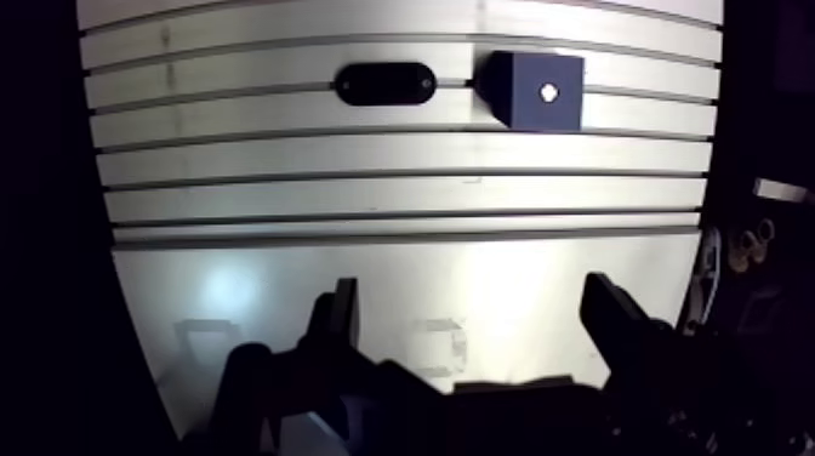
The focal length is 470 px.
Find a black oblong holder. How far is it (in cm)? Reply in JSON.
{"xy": [386, 84], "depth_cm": 45.9}
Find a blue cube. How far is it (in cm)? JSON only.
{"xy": [536, 90], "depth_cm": 41.2}
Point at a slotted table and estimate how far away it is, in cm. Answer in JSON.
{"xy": [400, 194], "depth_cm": 52.4}
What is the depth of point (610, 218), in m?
0.54
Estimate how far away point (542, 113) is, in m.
0.42
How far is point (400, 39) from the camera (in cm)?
46.1
